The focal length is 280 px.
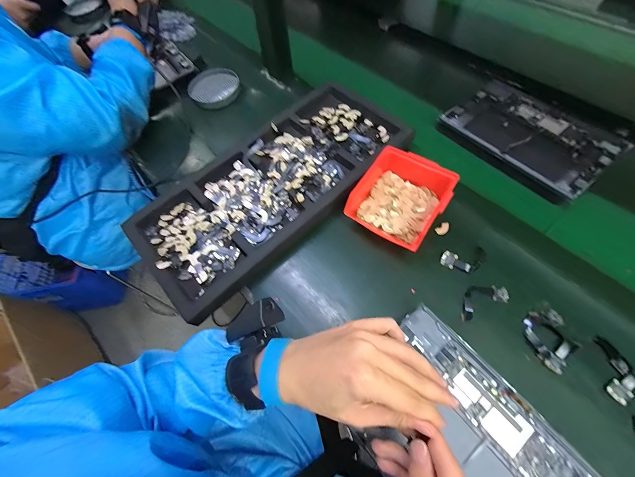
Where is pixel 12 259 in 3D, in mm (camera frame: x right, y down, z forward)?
(-1098, 76, 1021)

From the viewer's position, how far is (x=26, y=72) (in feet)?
1.422

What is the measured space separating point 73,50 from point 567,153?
42.56 inches

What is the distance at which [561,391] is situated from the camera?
0.344 meters

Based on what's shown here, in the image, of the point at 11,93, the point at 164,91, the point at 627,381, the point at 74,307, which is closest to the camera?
the point at 627,381

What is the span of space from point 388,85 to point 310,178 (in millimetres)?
293

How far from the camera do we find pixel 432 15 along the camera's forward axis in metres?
0.939

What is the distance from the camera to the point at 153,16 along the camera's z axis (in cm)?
55.5

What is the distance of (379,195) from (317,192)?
10.3 cm

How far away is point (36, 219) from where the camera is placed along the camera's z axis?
1.892ft

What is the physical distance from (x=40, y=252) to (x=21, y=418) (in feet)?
3.774

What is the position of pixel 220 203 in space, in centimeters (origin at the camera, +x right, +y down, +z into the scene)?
(-16.7, -5.9, 48.9)

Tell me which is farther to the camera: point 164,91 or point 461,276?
point 164,91

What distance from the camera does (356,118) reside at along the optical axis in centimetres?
55.3

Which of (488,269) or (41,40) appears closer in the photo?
(488,269)

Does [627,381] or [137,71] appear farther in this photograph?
[137,71]

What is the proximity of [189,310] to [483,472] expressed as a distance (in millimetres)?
391

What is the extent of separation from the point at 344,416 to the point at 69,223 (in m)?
0.692

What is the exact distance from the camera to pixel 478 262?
0.422m

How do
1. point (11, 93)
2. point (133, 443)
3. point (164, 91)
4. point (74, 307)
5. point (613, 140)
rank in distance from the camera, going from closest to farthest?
point (133, 443) → point (11, 93) → point (613, 140) → point (164, 91) → point (74, 307)

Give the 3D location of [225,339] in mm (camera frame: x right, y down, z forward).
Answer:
(-107, 118, 330)

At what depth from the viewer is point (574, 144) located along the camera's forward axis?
0.483m

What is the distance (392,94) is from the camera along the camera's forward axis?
1.985 feet
